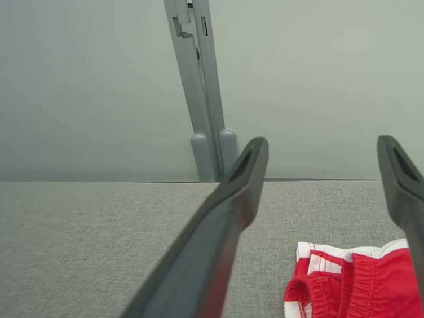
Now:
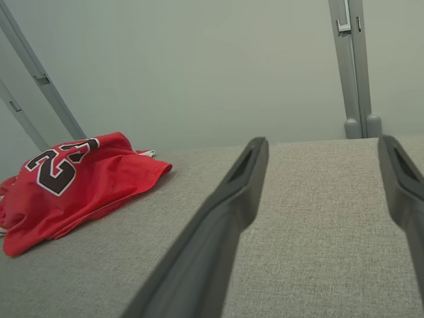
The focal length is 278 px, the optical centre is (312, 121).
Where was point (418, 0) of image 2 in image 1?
[275, 12]
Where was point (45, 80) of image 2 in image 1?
out of view
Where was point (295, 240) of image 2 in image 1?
out of view
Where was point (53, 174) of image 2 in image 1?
out of view
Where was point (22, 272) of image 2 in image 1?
out of view
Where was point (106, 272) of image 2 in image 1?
out of view
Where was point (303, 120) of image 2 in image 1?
[138, 130]
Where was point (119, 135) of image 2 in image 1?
out of view
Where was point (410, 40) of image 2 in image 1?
[266, 56]
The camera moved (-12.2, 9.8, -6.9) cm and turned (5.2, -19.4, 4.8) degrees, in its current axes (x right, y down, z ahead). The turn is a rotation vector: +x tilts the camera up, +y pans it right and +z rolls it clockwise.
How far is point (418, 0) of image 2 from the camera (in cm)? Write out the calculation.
Same point in image 1: (275, 12)
Lens distortion: small
With the camera's turn undone = (275, 12) rotated by (-5.2, 19.4, -4.8) degrees = (362, 39)
Shift in x = 362 - 418 = -56 px
Pixels from centre = 362 - 312 = 50 px
Depth = (focal length · move right - pixels from centre · move ahead) / shift = (278 · (-12.2) - 50 · (-6.9)) / (-56) = (-3391.6 - (-345)) / (-56) = -3046.6 / (-56) = 54.4 cm
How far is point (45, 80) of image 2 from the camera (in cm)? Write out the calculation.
Same point in image 1: out of view, so can't triangulate
Estimated depth ≈ 78.4 cm
